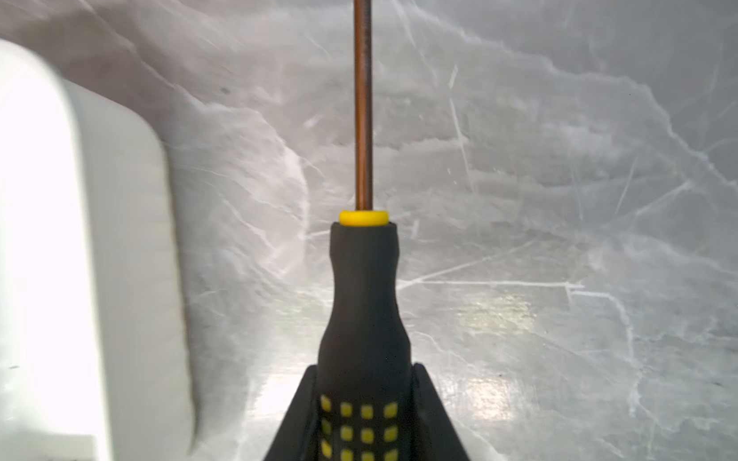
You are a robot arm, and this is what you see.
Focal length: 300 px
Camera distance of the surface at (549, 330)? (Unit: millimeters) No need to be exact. 164
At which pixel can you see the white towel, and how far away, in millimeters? not found
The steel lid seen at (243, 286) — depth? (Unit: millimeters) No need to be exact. can't see any steel lid
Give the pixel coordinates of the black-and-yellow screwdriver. (365, 319)
